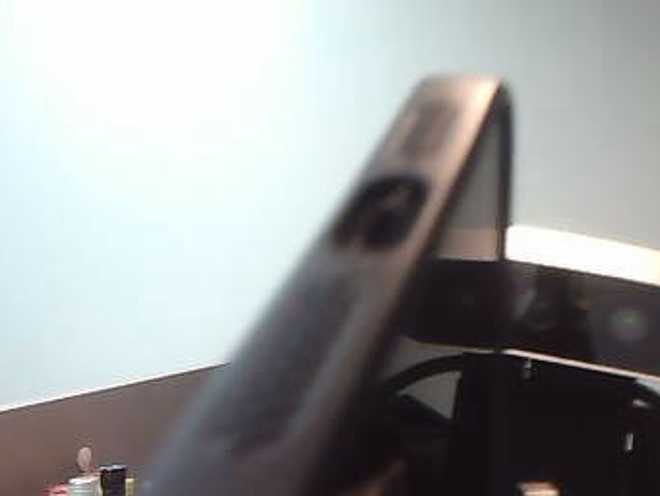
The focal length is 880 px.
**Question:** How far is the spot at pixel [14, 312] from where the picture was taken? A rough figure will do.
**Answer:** 2.0 m

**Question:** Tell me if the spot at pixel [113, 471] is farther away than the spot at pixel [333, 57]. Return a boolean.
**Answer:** false

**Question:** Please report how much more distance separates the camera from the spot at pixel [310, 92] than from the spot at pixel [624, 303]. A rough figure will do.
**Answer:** 1.7 m

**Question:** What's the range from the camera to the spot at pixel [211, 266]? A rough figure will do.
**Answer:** 1.9 m

